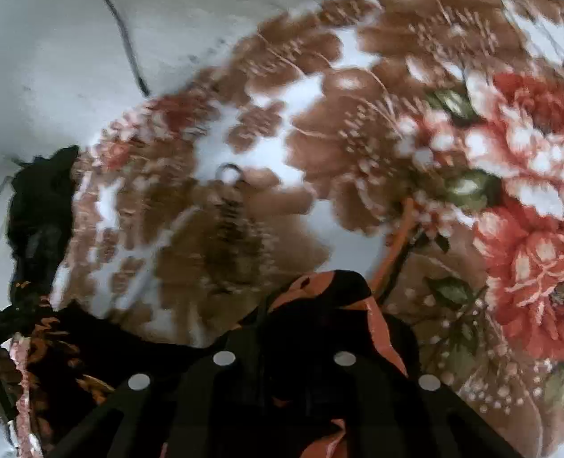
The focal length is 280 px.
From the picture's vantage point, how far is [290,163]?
28.7cm

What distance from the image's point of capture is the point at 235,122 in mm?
349

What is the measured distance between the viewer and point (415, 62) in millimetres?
235

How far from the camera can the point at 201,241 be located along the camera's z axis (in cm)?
30.8

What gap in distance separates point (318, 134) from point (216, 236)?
157 mm

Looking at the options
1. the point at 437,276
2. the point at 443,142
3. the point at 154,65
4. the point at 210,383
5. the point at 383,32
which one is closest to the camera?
the point at 210,383

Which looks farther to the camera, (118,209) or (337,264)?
(118,209)

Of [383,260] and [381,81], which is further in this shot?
[381,81]

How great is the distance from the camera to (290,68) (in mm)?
319

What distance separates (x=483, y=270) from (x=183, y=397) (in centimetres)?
20.8

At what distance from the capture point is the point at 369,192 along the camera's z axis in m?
0.236

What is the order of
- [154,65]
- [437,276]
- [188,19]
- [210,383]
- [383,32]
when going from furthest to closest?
[154,65] → [188,19] → [383,32] → [437,276] → [210,383]

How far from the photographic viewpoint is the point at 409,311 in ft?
0.598

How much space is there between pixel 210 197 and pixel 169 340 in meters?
0.175

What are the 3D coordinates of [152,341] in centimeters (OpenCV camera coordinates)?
(-15.0, 12.8, 27.1)

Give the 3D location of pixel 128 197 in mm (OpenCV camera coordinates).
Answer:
(-260, -56, 413)

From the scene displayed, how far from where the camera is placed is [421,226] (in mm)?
204

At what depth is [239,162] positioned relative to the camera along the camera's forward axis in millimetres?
321

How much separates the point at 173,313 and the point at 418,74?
373mm

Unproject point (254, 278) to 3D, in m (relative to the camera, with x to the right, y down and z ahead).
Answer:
(-0.026, 0.047, 0.254)

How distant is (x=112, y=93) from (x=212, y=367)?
25.09 inches

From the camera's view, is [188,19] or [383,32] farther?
[188,19]

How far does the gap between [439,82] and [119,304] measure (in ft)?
1.566
